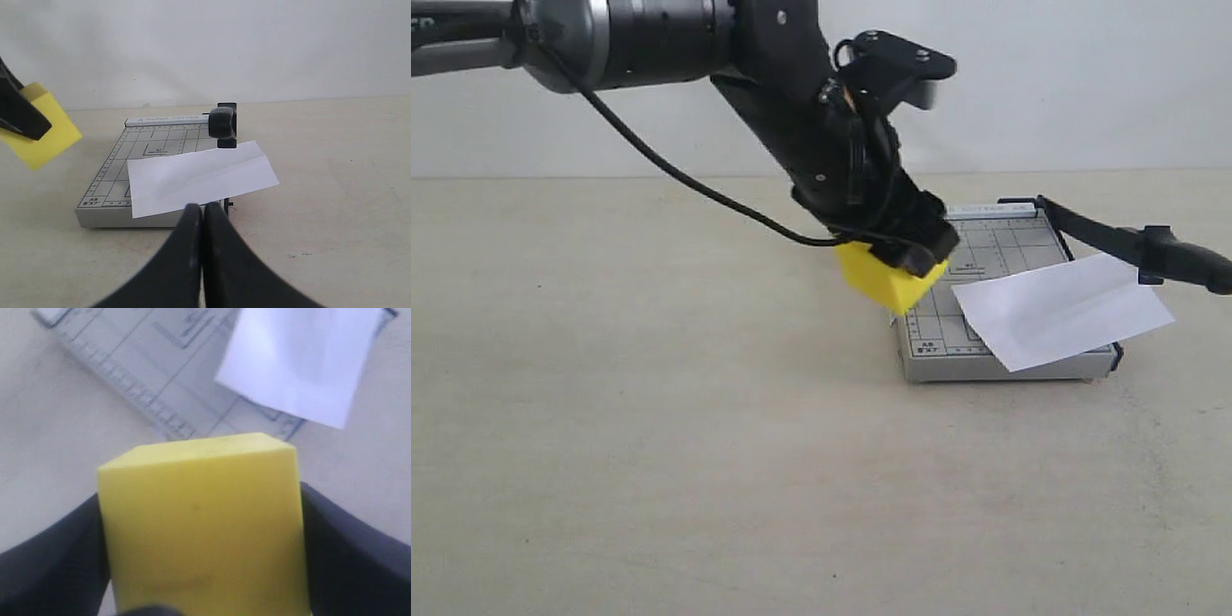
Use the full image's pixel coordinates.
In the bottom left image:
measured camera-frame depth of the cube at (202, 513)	10 cm
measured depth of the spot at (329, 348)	25 cm
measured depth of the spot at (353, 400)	28 cm
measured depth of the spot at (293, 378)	24 cm
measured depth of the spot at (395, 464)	27 cm
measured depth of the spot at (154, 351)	25 cm
